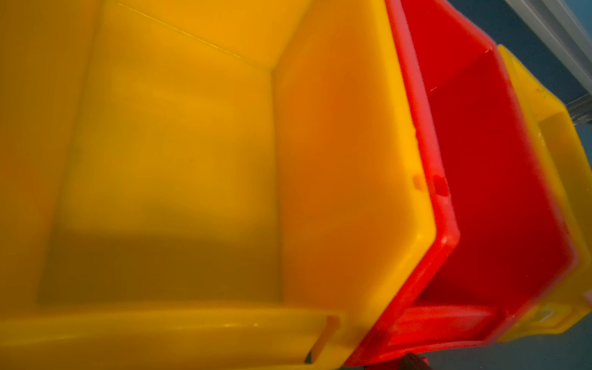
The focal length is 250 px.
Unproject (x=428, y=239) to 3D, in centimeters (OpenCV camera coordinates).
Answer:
(3.6, 1.5, 7.3)

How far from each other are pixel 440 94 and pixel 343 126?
150 millimetres

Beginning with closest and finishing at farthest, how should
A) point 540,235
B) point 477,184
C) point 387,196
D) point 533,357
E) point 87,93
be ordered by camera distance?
point 387,196
point 87,93
point 540,235
point 477,184
point 533,357

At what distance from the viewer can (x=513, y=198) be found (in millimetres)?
160

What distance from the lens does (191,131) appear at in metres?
0.136

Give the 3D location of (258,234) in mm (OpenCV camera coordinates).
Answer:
(-21, 25, 132)

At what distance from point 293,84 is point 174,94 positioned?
2.67 inches

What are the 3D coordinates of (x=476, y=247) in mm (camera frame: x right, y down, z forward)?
(108, 37, 164)

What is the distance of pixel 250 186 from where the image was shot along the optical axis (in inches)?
5.58

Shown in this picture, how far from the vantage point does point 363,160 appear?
0.318ft

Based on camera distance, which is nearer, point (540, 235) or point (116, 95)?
point (116, 95)

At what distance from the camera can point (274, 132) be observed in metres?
0.168

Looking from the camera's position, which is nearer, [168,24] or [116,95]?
[116,95]

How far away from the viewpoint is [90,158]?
104 mm

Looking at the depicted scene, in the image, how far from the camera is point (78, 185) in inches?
3.83

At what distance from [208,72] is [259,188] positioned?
74 millimetres

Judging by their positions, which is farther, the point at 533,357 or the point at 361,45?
the point at 533,357

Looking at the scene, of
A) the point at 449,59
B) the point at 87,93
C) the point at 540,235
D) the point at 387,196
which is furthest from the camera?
the point at 449,59

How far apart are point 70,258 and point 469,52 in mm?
261

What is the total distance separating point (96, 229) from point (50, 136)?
3.6 cm

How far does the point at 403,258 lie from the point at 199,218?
0.090m

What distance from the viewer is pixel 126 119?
12.0 centimetres

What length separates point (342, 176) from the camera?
10.4 centimetres
